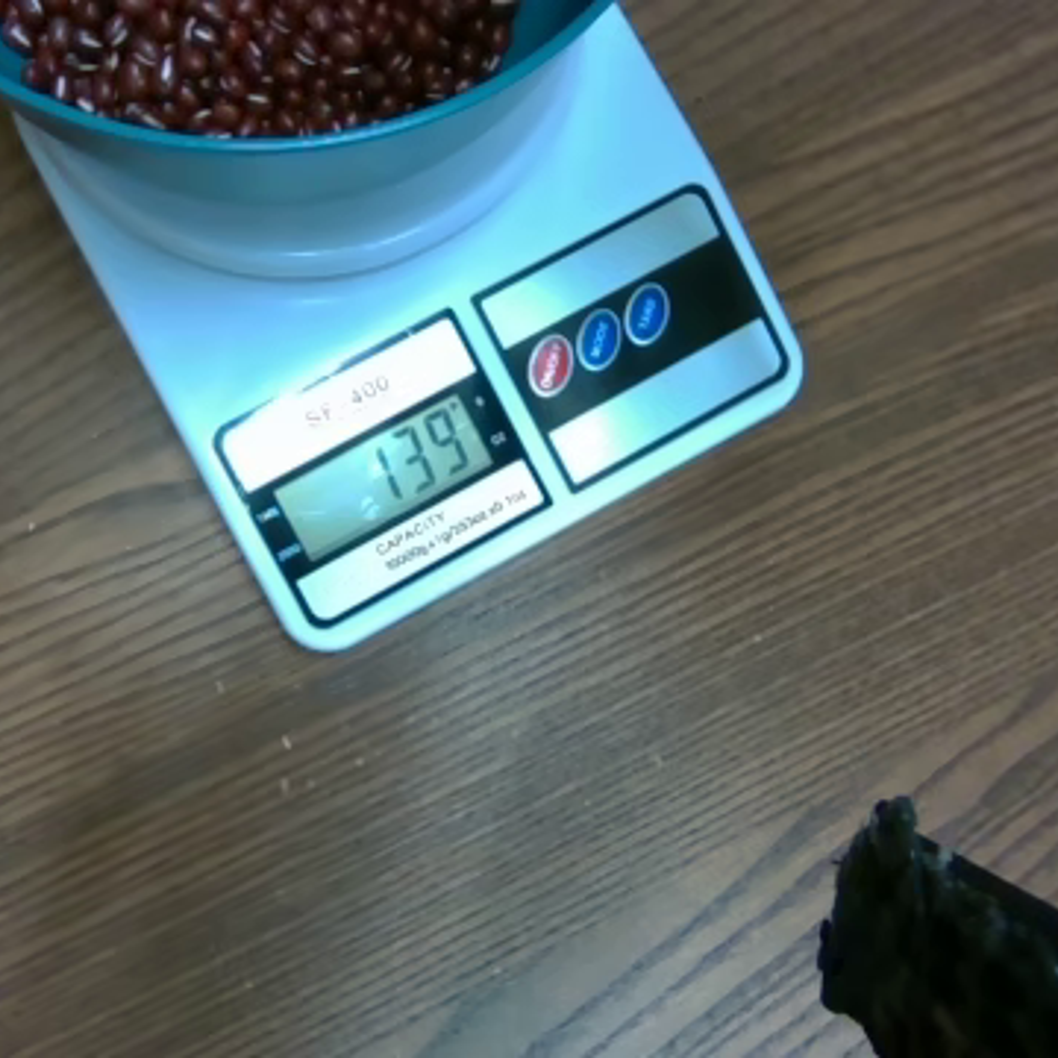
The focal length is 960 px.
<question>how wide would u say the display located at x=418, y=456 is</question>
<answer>20 millimeters</answer>
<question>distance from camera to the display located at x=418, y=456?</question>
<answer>237 millimeters</answer>
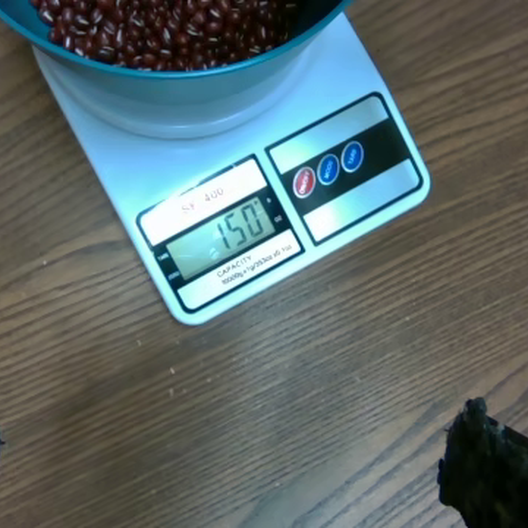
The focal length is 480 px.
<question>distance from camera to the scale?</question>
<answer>237 millimeters</answer>
